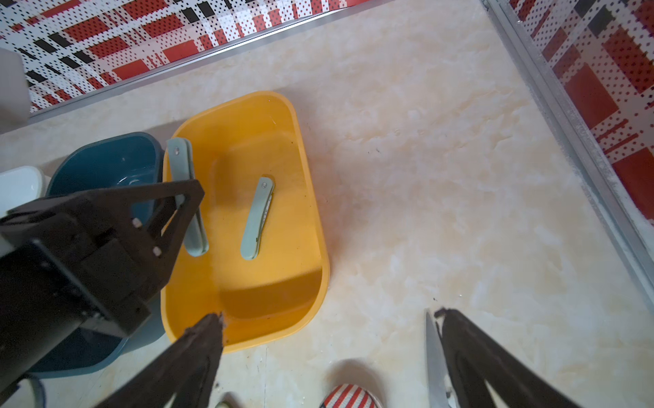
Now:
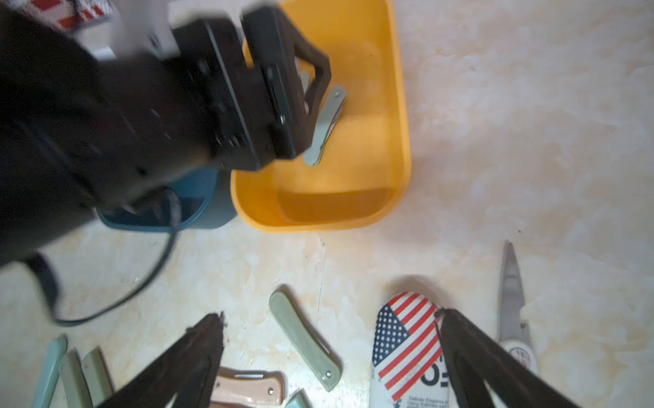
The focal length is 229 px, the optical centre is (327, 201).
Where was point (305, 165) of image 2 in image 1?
[244, 260]
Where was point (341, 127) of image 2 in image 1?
[274, 215]
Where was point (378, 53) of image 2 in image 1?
[297, 142]
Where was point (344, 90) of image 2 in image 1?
[268, 181]
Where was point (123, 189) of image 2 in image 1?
moved
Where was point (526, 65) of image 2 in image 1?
[419, 143]
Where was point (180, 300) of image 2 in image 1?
out of view
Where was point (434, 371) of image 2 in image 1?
out of view
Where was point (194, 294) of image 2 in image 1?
out of view
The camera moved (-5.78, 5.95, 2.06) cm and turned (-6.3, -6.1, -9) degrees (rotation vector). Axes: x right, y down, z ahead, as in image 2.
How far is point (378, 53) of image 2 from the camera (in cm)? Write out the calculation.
Match in image 1: (297, 142)
Lens distortion: small, but non-square pixels can throw off triangulation
Depth by eye ~ 28.5 cm
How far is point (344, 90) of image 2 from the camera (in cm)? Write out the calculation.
Match in image 1: (268, 181)
Lens distortion: small, but non-square pixels can throw off triangulation
Depth by eye ~ 27.7 cm
